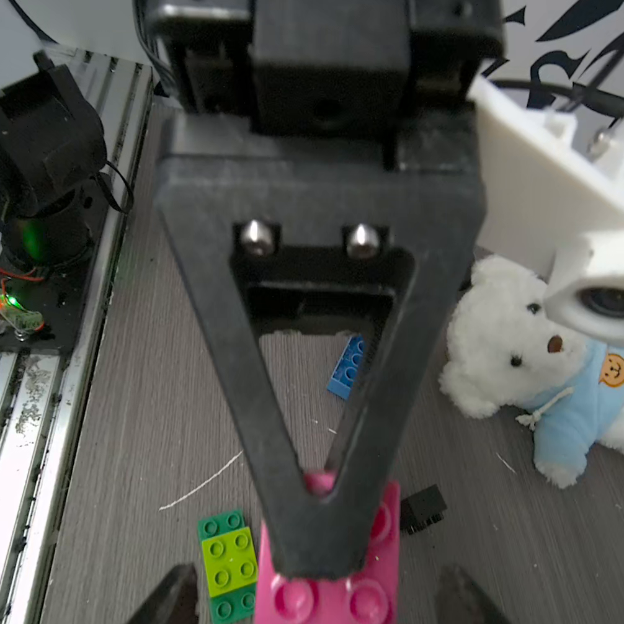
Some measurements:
[request] After a 30 cm push forward along its pointing axis, is the end effector still shy of the green brick at [218, 524]? True or false?
[reply] false
[request] How far do I need to slide sideways to line up with the pink brick at [350, 607]?
[reply] right 0.5 cm
[request] In which lateral direction, left or right, does the green brick at [218, 524] sit relative to the gripper?
[reply] left
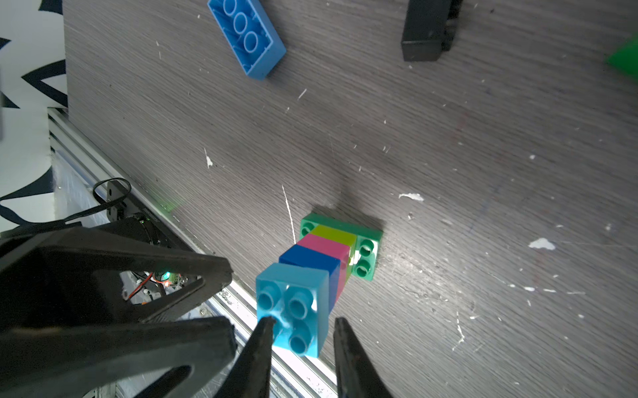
[request] After a 20 cm push forward along its pointing axis, is the end effector still shy of the blue brick at [253, 39]? True or false?
[reply] false
[request] How far do I need to slide sideways to line up with the blue square at [300, 256]?
[reply] left 0.5 cm
[request] In which lateral direction, left or right, does the blue brick at [253, 39] sit relative to the gripper?
[reply] left
